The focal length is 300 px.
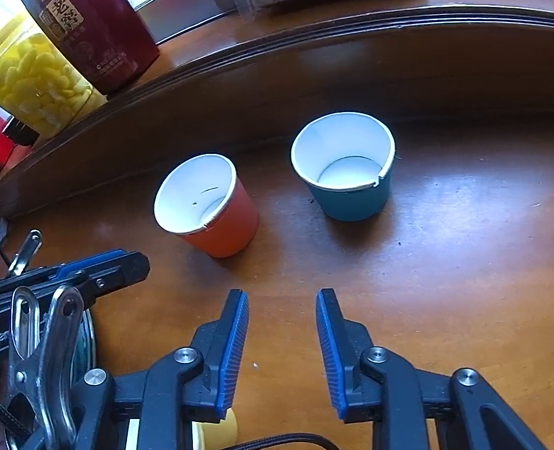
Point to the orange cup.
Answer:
[214,209]

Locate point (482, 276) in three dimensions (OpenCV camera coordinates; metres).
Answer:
(0.124, 0.032, 0.151)

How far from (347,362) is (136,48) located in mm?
285

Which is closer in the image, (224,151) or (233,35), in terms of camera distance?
(233,35)

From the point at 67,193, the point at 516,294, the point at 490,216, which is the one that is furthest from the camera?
the point at 67,193

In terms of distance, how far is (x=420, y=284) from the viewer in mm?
165

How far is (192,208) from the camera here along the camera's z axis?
0.750 ft

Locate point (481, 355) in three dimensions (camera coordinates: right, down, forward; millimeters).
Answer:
(116, 75, 132)

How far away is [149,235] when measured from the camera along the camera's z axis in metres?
0.267

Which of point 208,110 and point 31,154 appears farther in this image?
point 31,154

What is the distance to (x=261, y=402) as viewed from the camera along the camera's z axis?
0.167m

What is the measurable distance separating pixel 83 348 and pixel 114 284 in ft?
0.379

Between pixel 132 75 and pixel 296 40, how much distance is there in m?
0.158

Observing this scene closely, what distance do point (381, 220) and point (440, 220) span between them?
4.0 centimetres

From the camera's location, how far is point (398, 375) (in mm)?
69

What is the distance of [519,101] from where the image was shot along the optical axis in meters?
0.171

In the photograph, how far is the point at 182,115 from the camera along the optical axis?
243 mm

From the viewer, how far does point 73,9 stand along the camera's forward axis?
0.513 ft
